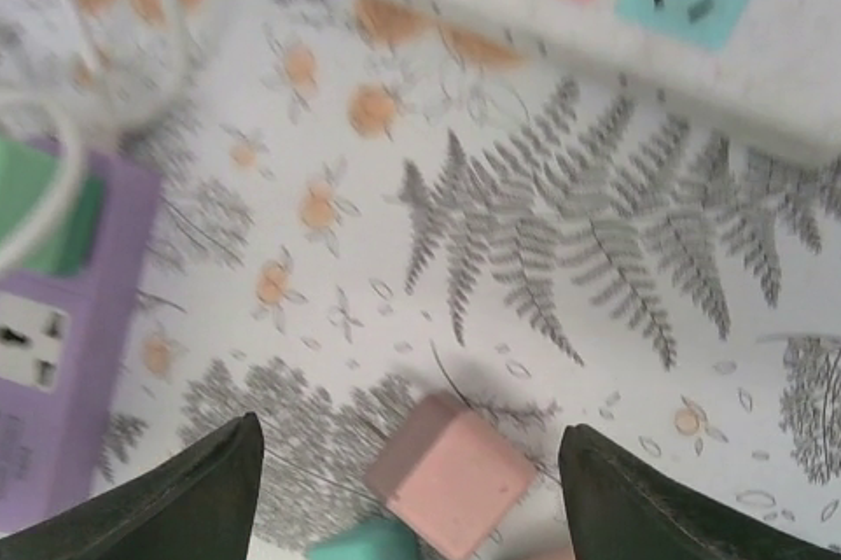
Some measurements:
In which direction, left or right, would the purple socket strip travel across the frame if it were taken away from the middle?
left
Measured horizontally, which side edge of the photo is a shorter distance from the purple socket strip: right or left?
left
